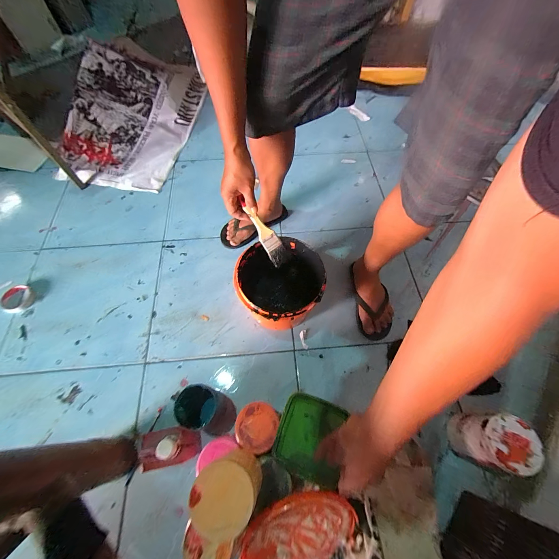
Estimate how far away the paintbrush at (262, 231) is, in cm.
54.6
